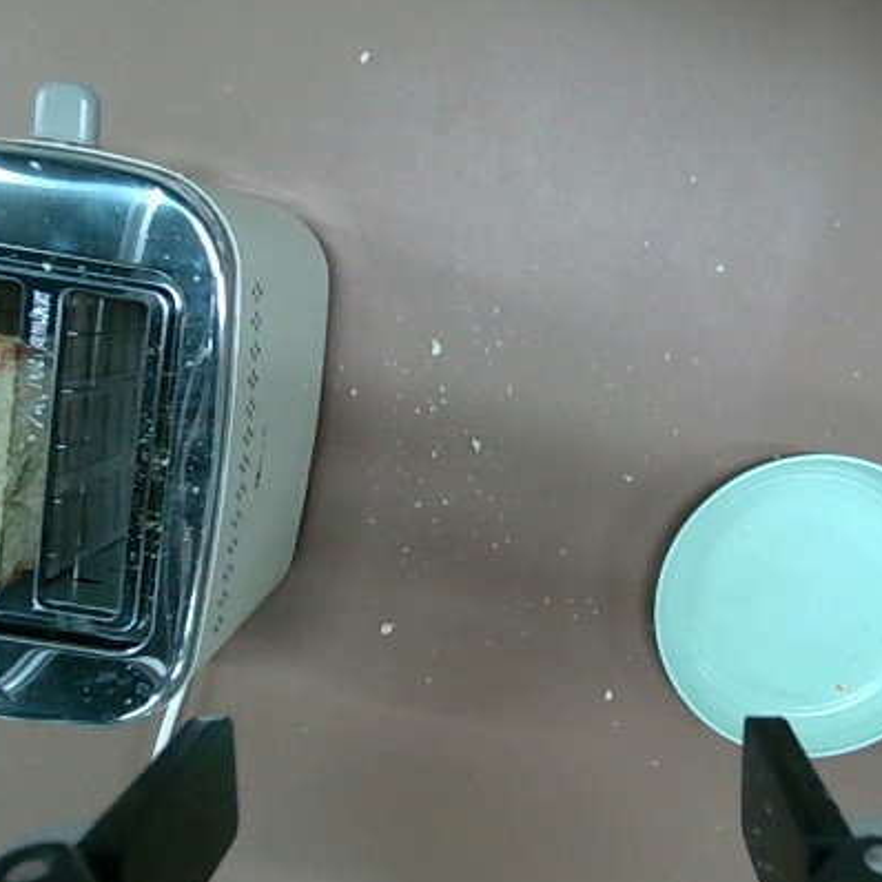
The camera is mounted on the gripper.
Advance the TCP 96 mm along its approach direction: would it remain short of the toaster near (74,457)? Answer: Yes
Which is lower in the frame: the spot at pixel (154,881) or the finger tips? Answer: The spot at pixel (154,881)
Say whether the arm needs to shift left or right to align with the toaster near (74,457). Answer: left
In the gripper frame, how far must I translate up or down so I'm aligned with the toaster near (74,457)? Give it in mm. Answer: up 23
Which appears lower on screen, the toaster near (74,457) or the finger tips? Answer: The finger tips
